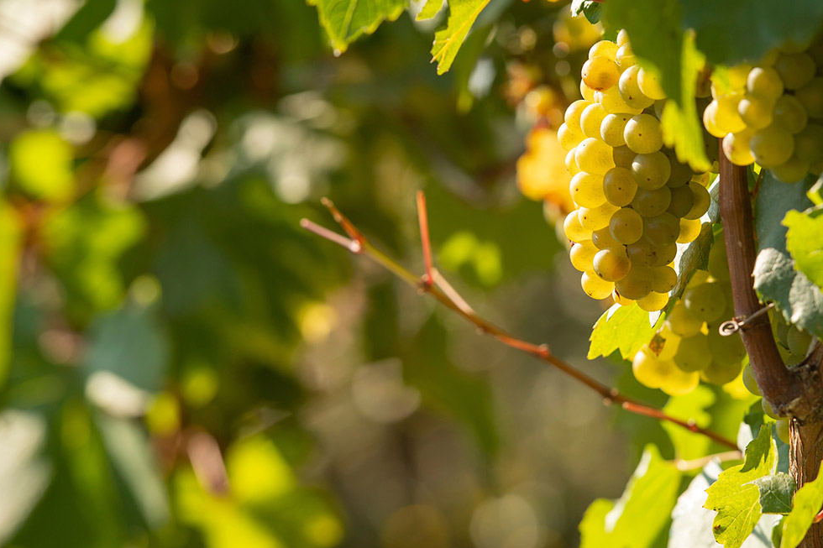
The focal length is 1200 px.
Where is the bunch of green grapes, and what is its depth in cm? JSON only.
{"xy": [626, 182], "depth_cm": 58.6}
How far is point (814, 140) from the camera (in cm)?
52.5
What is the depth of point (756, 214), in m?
0.56
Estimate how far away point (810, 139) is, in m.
0.53
